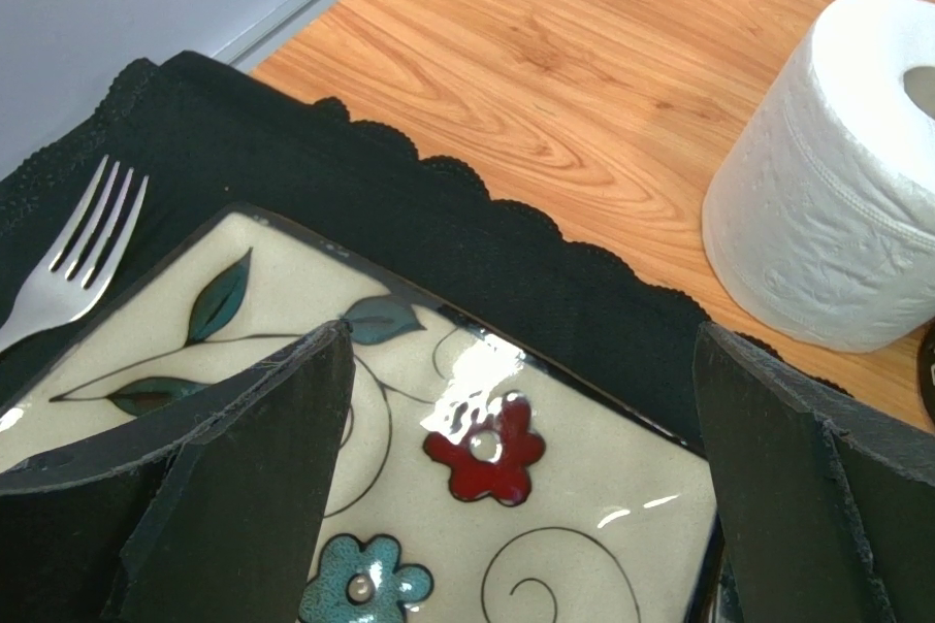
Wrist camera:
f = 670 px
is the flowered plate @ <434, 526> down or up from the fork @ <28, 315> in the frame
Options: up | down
down
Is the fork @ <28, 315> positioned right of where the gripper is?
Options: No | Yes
No
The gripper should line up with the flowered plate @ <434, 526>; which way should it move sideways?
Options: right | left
left
